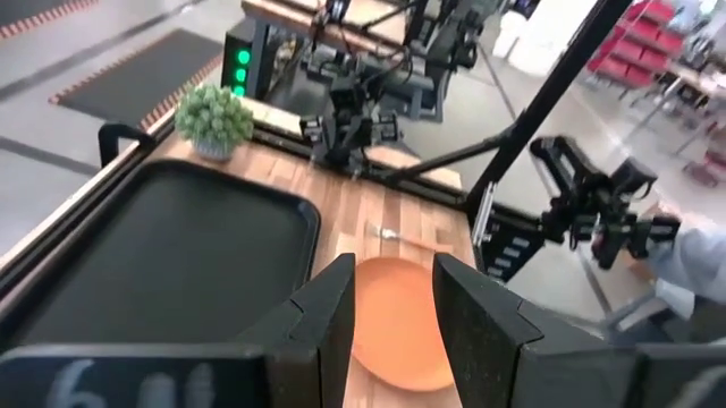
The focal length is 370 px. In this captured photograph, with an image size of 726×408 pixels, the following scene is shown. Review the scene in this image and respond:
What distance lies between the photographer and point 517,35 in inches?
185.26

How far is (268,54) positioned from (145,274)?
76.19 inches

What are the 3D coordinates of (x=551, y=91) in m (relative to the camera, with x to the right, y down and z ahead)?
(0.368, -0.228, 0.720)

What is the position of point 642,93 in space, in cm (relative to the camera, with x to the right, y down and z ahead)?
(379.5, -155.5, 497.4)

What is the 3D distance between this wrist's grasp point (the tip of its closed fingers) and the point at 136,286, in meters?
0.56

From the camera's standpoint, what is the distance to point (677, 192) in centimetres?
373.7

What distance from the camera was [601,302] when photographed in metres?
2.42

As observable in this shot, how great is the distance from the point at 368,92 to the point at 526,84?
4988mm

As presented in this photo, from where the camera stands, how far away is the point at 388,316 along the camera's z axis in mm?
651

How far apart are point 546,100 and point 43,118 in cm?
243.0

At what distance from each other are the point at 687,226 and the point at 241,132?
3.215ft

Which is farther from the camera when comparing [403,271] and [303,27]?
[303,27]

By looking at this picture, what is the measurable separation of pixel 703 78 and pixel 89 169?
253.57 inches

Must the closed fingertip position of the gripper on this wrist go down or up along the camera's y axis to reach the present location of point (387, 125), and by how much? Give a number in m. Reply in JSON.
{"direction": "up", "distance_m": 0.169}

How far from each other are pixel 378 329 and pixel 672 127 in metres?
5.91

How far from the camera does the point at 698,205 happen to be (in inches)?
143.07

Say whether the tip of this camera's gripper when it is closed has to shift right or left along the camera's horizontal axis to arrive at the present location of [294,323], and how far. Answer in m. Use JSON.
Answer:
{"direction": "left", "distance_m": 0.023}

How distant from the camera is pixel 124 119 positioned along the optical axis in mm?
2149

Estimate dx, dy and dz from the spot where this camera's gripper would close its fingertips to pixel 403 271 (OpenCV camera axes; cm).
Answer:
(6.3, 10.7, 60.9)

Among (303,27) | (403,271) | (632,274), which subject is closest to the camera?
(403,271)

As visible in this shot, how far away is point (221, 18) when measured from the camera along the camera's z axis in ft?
12.14

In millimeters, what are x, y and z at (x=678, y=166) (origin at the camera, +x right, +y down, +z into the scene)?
(3761, -491, 4358)

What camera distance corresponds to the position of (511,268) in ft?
3.47

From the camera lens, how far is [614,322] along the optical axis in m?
1.41

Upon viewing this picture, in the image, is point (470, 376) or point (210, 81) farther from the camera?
point (210, 81)

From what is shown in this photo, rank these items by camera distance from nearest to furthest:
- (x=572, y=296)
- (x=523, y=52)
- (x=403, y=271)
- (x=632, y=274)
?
(x=403, y=271), (x=572, y=296), (x=632, y=274), (x=523, y=52)

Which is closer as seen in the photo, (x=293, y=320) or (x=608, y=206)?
(x=293, y=320)
